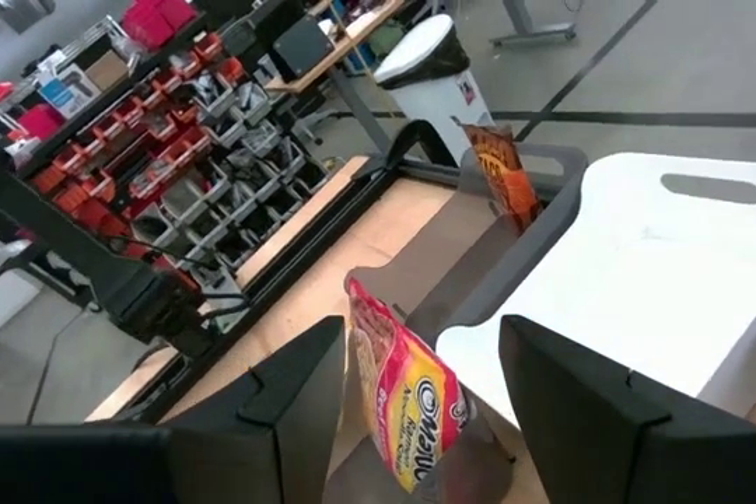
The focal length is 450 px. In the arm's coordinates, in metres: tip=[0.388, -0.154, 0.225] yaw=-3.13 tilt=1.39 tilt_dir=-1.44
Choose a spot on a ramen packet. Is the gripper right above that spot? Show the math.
Ramen packet: at (413, 399)
Going straight down, the gripper lands: below the picture
Error right in the picture ≈ -0.070 m
Error up in the picture ≈ 0.092 m
Picture right, in the arm's axes = (cos(yaw), sin(yaw)) = (cos(-3.13), sin(-3.13)) = (-1.000, -0.012)
Picture up, in the arm's axes = (-sin(yaw), cos(yaw)) = (0.012, -1.000)
Move = error right × picture right + error up × picture up = -0.070 × (-1.000, -0.012) + 0.092 × (0.012, -1.000) = (0.071, -0.091) m
Goal = tip + move = (0.388, -0.154) + (0.071, -0.091) = (0.459, -0.245) m
Length of the move = √(0.071² + (-0.091)²) = 0.115 m
Lined up (within 0.02 m)? 0.115 ≥ 0.02, so no
